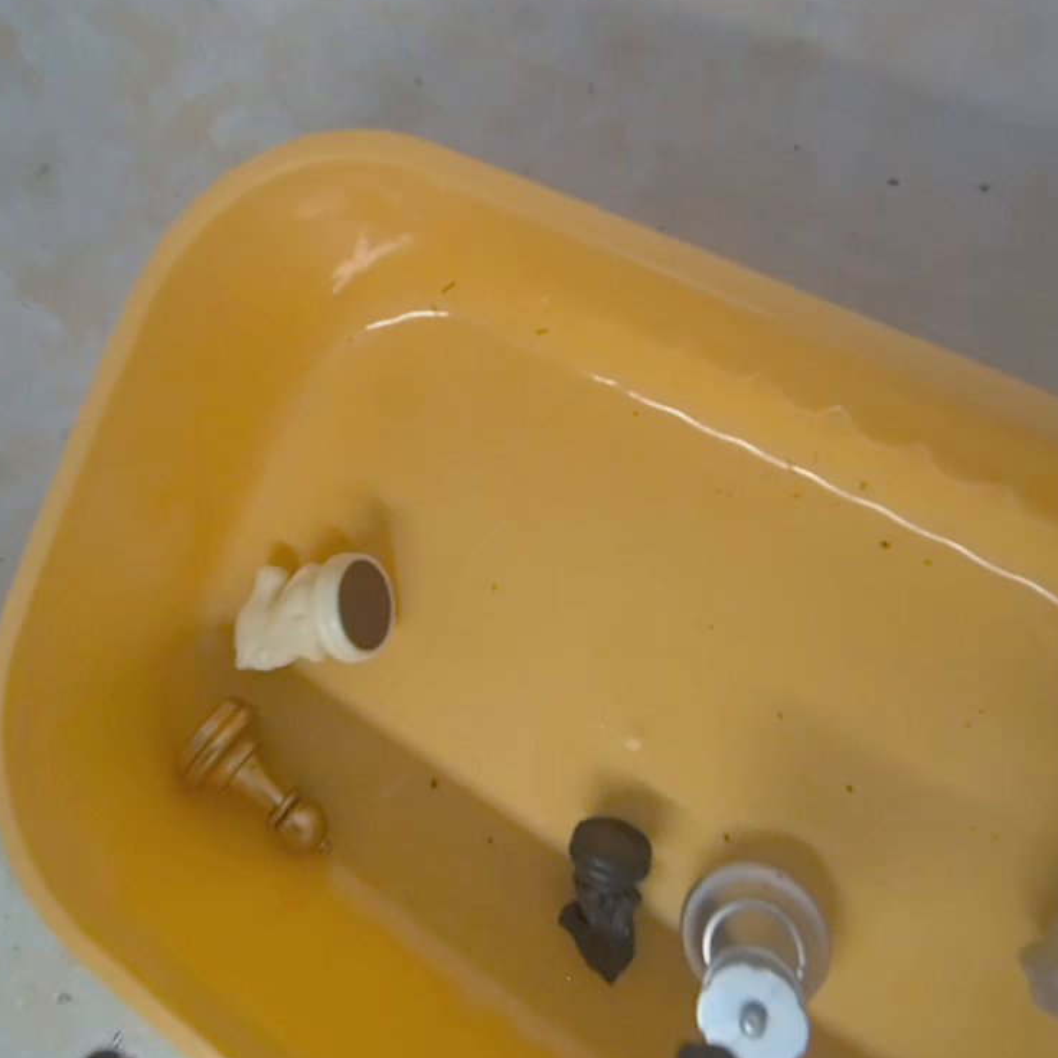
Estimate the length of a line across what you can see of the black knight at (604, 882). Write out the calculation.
True size ≈ 3.2 cm
Endpoints: (590, 968), (616, 816)
Size in pixels = sqrt((616 - 590)^2 + (968 - 816)^2) = 154 px
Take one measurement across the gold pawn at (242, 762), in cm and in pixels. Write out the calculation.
True size ≈ 3.7 cm
Endpoints: (195, 733), (323, 813)
Size in pixels = sqrt((323 - 195)^2 + (813 - 733)^2) = 151 px
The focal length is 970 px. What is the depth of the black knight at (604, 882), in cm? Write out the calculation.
Distance = focal length * true size / size in pixels = 970 * 3.2 / 154 = 20.2 cm
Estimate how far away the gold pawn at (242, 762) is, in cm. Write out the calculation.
Distance = focal length * true size / size in pixels = 970 * 3.7 / 151 = 23.8 cm
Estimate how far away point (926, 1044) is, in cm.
19.7
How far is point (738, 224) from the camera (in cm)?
21.8
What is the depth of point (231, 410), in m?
0.232
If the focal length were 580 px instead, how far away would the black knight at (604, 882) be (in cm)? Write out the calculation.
Distance = focal length * true size / size in pixels = 580 * 3.2 / 154 = 12.1 cm
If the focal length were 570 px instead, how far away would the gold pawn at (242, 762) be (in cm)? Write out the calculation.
Distance = focal length * true size / size in pixels = 570 * 3.7 / 151 = 14.0 cm
